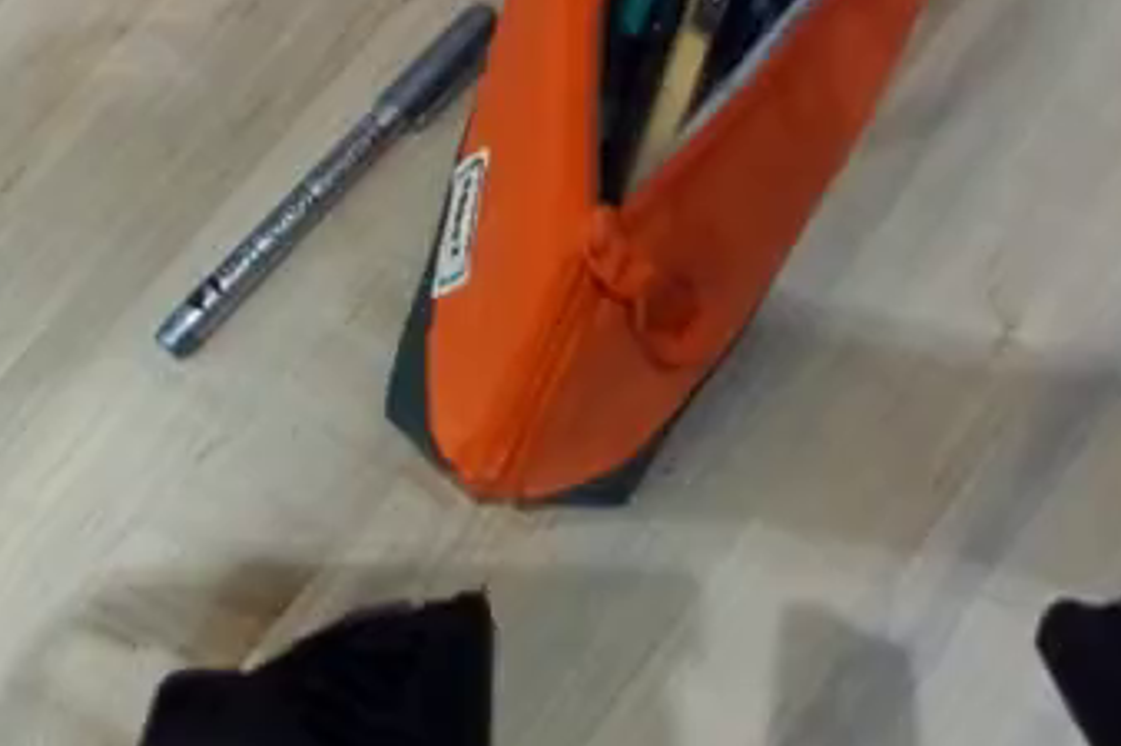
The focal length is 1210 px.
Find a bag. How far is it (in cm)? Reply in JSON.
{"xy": [671, 197], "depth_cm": 27.7}
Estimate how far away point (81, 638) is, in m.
0.340
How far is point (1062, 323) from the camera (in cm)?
37.9
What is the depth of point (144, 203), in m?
0.358
